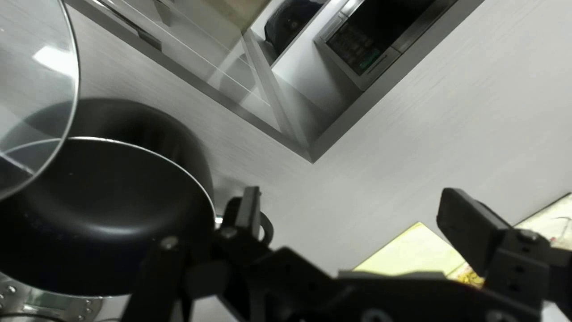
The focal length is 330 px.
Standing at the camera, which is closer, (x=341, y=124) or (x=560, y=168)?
(x=341, y=124)

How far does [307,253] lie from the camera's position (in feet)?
2.10

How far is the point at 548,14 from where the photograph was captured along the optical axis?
44.5cm

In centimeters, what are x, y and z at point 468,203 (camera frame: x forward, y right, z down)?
(13.9, 7.7, 1.8)

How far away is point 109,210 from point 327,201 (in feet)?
1.09

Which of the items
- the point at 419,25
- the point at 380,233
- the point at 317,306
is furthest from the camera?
the point at 380,233

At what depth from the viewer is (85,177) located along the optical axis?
1.311ft

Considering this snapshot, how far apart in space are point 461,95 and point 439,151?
10.3cm

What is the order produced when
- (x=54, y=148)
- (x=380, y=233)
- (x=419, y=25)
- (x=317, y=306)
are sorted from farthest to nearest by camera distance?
1. (x=380, y=233)
2. (x=419, y=25)
3. (x=54, y=148)
4. (x=317, y=306)

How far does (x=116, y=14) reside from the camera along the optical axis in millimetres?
375

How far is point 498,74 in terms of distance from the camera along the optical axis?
0.49m

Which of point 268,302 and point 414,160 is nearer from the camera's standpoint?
point 268,302

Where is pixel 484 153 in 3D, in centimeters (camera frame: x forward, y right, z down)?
(58.9, 35.6, -1.5)

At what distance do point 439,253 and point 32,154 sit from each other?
756mm

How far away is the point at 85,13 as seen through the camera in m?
0.32

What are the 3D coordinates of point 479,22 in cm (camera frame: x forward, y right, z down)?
(43.0, 25.3, -18.2)

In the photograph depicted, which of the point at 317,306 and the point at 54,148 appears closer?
the point at 317,306

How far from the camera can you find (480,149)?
0.58m

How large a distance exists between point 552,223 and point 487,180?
0.858 feet

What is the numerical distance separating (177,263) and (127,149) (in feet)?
1.09

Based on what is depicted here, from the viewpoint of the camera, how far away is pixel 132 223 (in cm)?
45.9

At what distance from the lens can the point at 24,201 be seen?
1.270 ft
